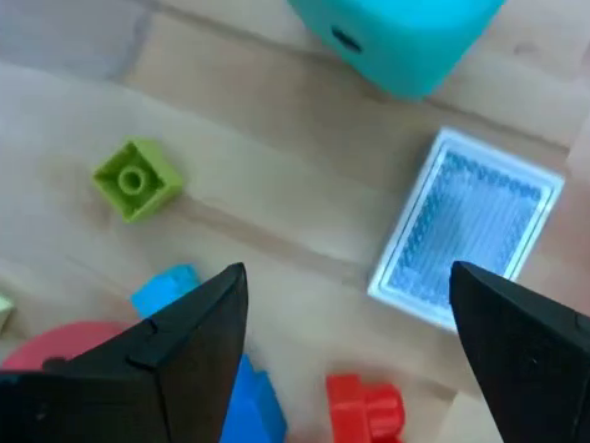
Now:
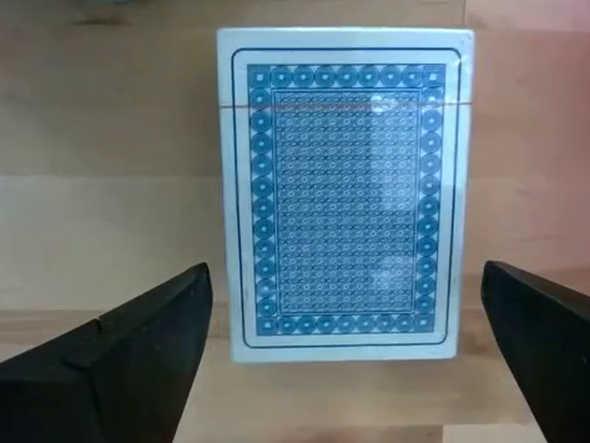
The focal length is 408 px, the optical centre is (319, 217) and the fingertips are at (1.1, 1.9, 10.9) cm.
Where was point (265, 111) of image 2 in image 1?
[446, 175]
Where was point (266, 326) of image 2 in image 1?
[393, 282]
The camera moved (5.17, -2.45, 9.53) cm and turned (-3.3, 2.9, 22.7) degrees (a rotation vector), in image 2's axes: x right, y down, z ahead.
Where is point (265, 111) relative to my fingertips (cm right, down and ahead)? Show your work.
In image 1: (446, 175)
Lens distortion: small
With the camera's turn undone = (446, 175) rotated by (3.3, -2.9, -22.7) degrees = (395, 111)
Disparity in x = 395 − 265 = 130 px
Pixels from centre = 395 − 319 = 76 px
Depth = (focal length × move right − pixels from centre × move ahead) / disparity = (408 × 5.17 − 76 × 9.53) / 130 = (2109.36 − 724.28) / 130 = 1385.08 / 130 = 10.7 cm
Right of the camera = (x − centre x) × depth / focal length = (265 − 319) × 10.7 / 408 = -1.4 cm
Down from the camera = (y − centre y) × depth / focal length = (111 − 217) × 10.7 / 408 = -2.8 cm
Offset = (right, down, depth) − fingertips = (-1.4, -2.8, 10.7) − (1.1, 1.9, 10.9) = (-2.5, -4.7, -0.2) cm
Would closing now pinch that exact spot? no
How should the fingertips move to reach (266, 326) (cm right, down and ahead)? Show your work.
In image 1: (393, 282)
Lens distortion: small
With the camera's turn undone = (393, 282) rotated by (3.3, -2.9, -22.7) degrees = (386, 229)
Disparity in x = 386 − 266 = 120 px
Pixels from centre = 386 − 319 = 67 px
Depth = (focal length × move right − pixels from centre × move ahead) / disparity = (408 × 5.17 − 67 × 9.53) / 120 = (2109.36 − 638.51) / 120 = 1470.85 / 120 = 12.3 cm
Right of the camera = (x − centre x) × depth / focal length = (266 − 319) × 12.3 / 408 = -1.6 cm
Down from the camera = (y − centre y) × depth / focal length = (326 − 217) × 12.3 / 408 = 3.3 cm
Offset = (right, down, depth) − fingertips = (-1.6, 3.3, 12.3) − (1.1, 1.9, 10.9) = (-2.7, 1.4, 1.4) cm
Would closing now pinch that exact spot? maybe
